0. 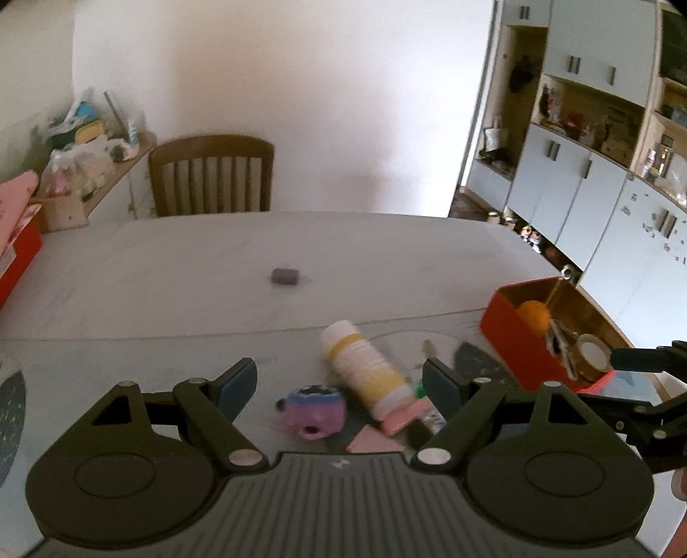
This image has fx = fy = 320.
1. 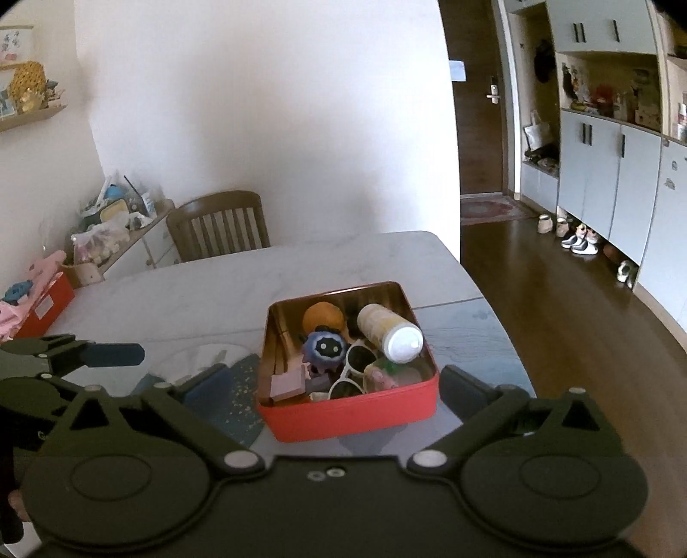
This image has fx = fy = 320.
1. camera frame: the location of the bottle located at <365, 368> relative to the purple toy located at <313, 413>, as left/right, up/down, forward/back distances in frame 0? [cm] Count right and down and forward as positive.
(4.4, -2.6, 4.5)
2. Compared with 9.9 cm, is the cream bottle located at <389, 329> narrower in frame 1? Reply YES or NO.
YES.
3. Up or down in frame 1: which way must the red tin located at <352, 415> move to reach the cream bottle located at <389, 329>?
up
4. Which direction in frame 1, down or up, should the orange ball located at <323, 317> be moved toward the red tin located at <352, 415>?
down
